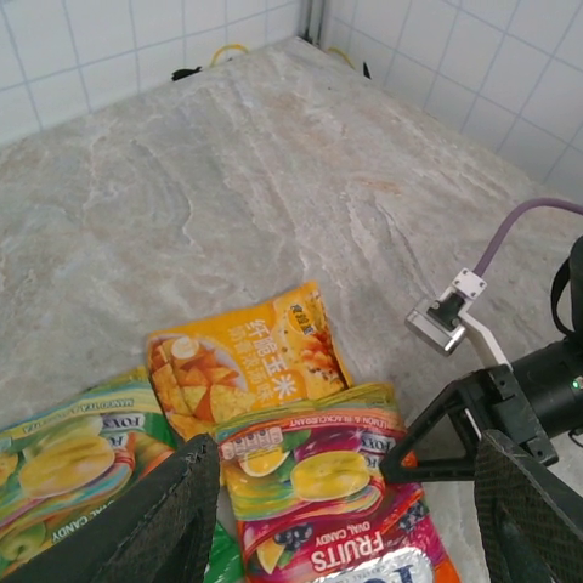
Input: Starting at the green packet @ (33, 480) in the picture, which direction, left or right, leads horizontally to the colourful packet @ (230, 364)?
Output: right
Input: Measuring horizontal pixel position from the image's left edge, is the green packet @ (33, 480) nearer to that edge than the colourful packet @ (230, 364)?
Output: yes
